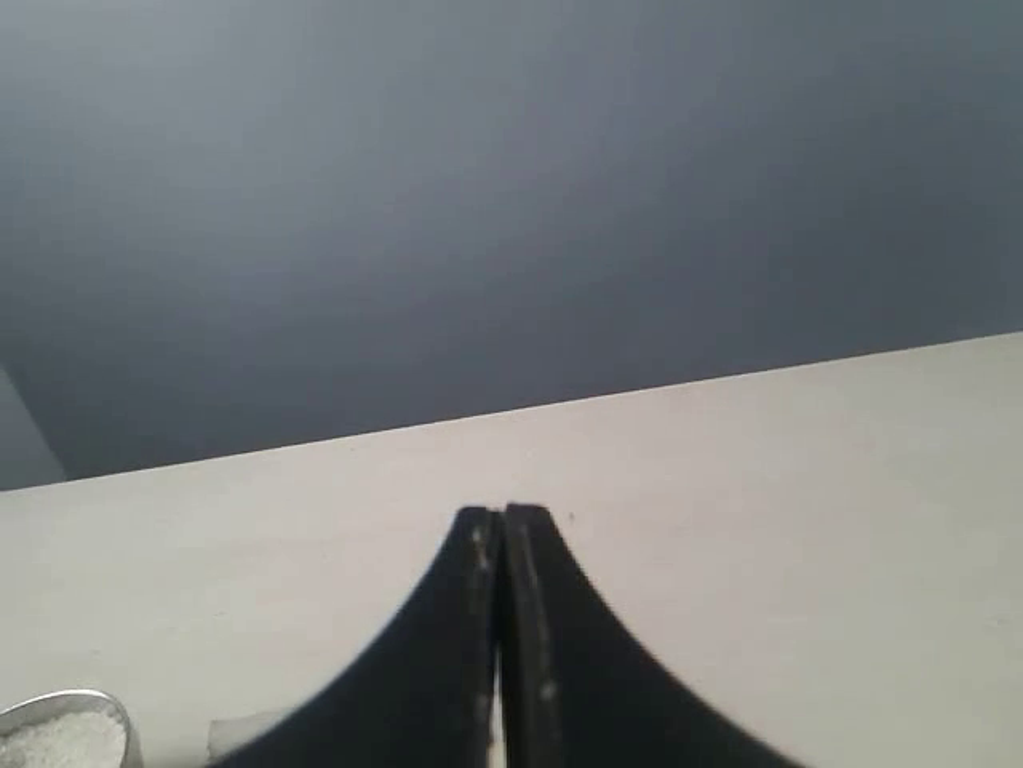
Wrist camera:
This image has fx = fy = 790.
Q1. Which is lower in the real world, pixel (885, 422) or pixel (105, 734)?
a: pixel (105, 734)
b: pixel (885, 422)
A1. b

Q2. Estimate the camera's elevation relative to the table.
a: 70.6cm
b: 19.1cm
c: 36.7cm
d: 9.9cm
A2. c

